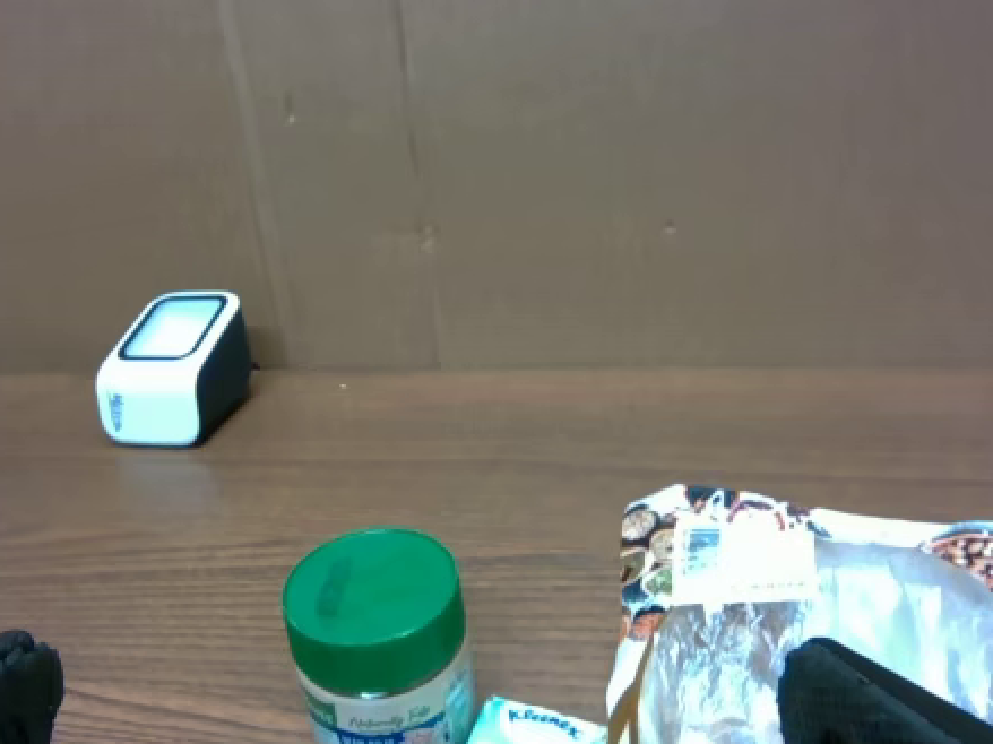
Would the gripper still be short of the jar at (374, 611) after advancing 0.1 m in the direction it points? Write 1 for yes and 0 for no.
1
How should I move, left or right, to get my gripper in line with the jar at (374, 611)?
It's left for the jar at (374, 611).
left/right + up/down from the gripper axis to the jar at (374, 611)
The gripper should go 0.022 m left and 0.101 m down.
